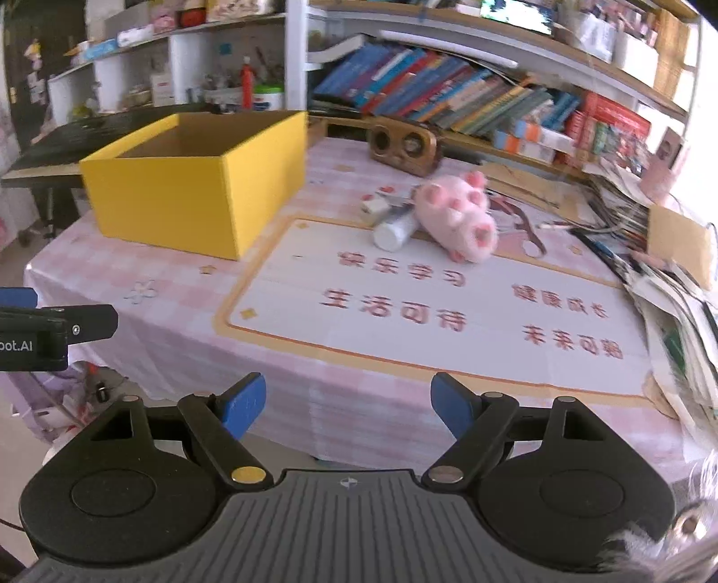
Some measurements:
sensor-to-surface at column 580, row 196 distance	56.4 cm
camera distance the surface at column 513, row 48 minus the surface at column 534, row 397	32.4 cm
which nearer the surface at column 384, row 362 or the surface at column 269, row 198	the surface at column 384, row 362
spatial distance the surface at column 513, row 48 to the surface at column 580, row 196	39.7 cm
